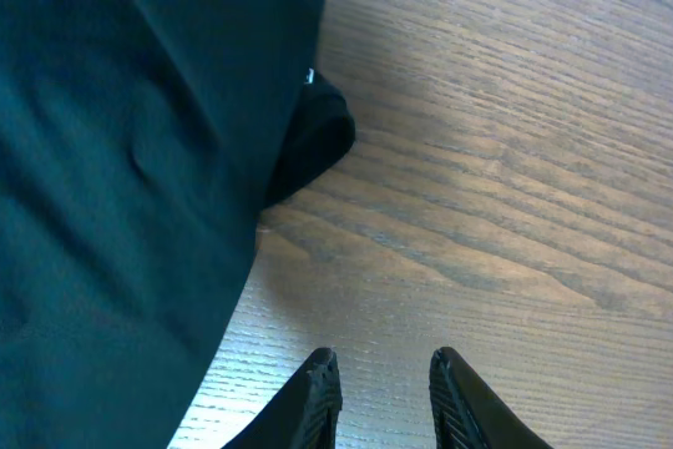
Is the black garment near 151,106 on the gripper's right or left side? With the gripper as reference, the black garment near 151,106 sits to the left.
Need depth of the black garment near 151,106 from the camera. The camera is separated from the black garment near 151,106 by 16cm.
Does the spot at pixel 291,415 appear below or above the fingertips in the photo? In the photo, the spot at pixel 291,415 is below the fingertips.
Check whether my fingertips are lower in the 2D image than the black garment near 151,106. Yes.
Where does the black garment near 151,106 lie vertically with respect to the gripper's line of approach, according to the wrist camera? To line the gripper up with the black garment near 151,106 in its own frame, it must move 4cm up.
